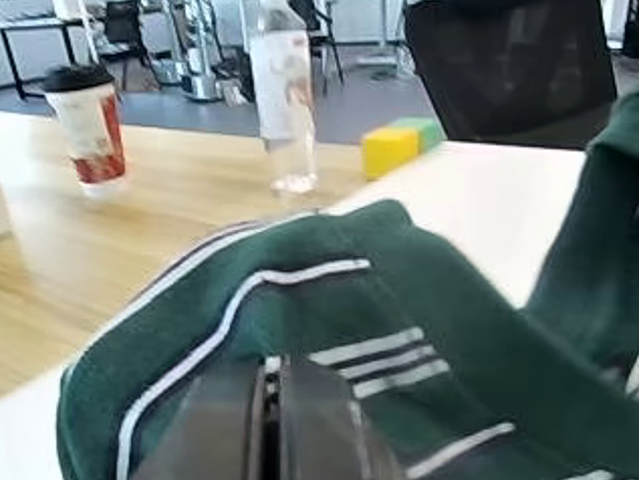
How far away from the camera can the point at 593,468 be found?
0.107 m

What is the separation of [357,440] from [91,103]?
65.8cm

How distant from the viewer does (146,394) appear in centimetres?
9.8

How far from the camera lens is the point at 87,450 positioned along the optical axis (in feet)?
0.324

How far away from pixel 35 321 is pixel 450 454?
1.338 feet

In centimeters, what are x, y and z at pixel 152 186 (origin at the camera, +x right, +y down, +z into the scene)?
(-19.6, -6.2, 70.6)

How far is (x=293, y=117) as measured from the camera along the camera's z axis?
2.114 feet

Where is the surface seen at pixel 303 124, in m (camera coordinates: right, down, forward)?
(-0.018, -0.119, 0.651)

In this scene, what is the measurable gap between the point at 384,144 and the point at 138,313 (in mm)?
584

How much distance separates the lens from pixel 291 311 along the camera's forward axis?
0.102 meters

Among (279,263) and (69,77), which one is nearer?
(279,263)

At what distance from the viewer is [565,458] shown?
107 mm

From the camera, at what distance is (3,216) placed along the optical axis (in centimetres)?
59.7

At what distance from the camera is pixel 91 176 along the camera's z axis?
680 millimetres

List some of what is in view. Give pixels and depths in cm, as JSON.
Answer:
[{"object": "bottle", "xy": [283, 87], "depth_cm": 63.4}]

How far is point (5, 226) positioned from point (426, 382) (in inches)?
23.68
